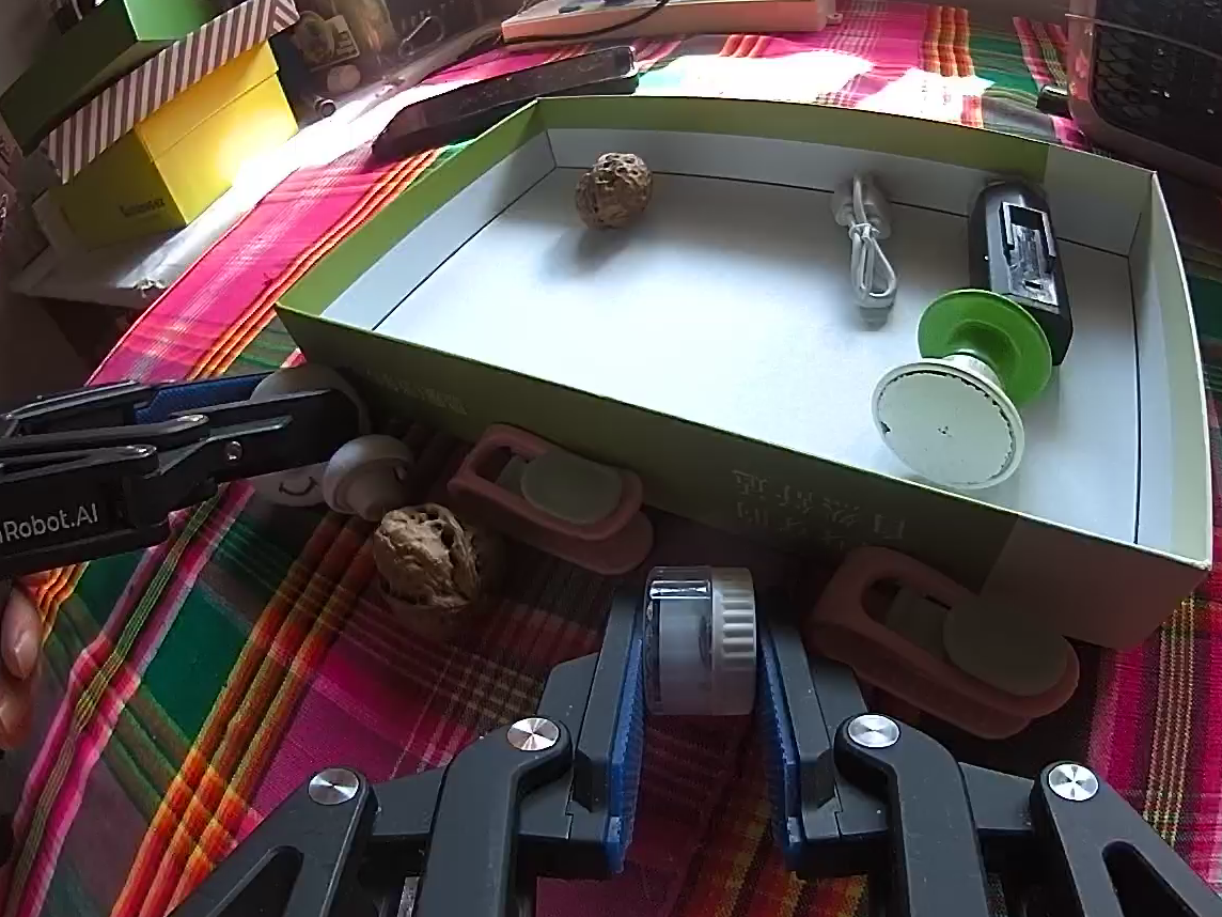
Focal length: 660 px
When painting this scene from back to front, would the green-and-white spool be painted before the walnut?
no
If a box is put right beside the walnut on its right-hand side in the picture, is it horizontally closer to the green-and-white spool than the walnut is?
yes
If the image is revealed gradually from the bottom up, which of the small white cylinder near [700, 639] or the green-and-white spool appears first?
the small white cylinder
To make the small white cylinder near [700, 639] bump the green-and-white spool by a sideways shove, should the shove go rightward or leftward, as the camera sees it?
rightward
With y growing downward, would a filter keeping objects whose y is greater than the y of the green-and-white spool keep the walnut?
no
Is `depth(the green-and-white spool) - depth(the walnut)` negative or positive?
negative
